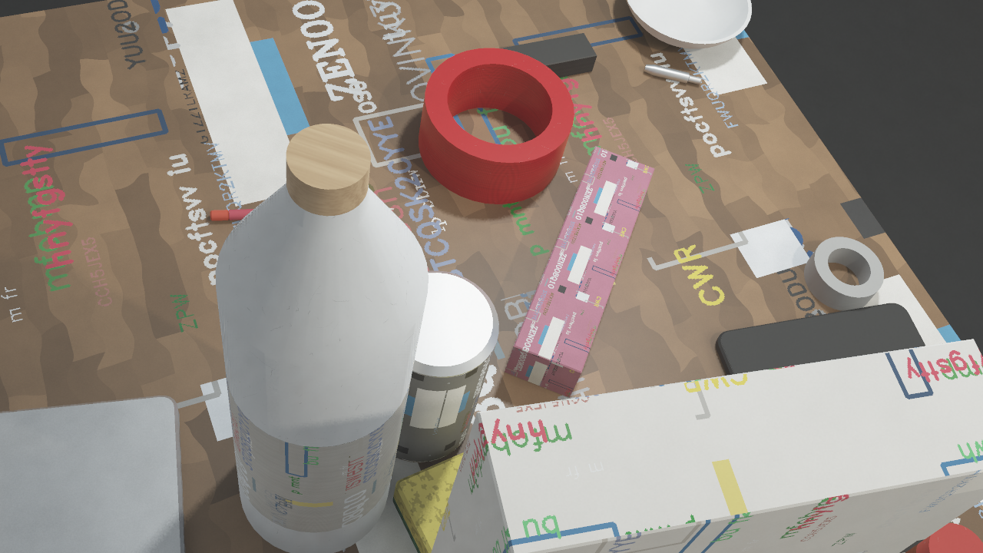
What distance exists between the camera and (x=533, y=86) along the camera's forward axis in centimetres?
78.9

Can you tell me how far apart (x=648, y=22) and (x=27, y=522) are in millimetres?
577

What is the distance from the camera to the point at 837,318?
0.756m

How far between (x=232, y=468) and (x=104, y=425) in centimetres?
7.8

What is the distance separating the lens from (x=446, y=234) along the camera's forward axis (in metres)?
0.754

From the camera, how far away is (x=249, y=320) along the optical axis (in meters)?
0.422

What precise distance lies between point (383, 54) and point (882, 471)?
22.45 inches

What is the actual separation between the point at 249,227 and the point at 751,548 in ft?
0.741

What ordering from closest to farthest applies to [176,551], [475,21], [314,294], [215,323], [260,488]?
1. [314,294]
2. [260,488]
3. [176,551]
4. [215,323]
5. [475,21]

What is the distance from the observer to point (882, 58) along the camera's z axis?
192.1 cm

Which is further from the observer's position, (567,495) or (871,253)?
(871,253)

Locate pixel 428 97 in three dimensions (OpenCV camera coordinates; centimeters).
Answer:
(-4.4, -12.6, 75.6)

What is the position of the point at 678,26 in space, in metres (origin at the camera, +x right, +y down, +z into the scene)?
(0.157, -0.210, 0.900)

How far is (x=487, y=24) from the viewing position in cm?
87.2

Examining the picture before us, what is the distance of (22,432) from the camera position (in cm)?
61.8

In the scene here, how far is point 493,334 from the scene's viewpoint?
1.887ft

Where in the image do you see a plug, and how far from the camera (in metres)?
(671,74), 0.863 metres

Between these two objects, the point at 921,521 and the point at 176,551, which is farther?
the point at 176,551
